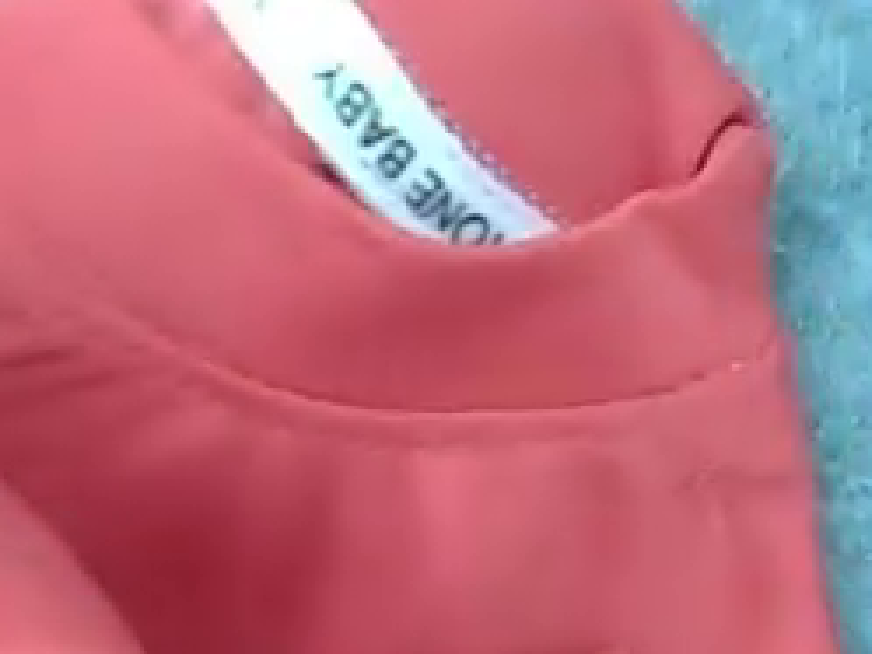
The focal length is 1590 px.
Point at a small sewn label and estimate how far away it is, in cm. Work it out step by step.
Pixel: (288, 19)
Opposite edges: (300, 125), (388, 50)
Apparent span = sqrt((388 - 300)^2 + (125 - 50)^2) = 116 px
Actual span: about 1.1 cm
Distance = focal length * actual span / apparent span = 1590 * 1.1 / 116 = 15.1 cm
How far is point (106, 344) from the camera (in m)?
0.151
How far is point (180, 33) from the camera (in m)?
0.148
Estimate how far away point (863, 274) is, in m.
0.177
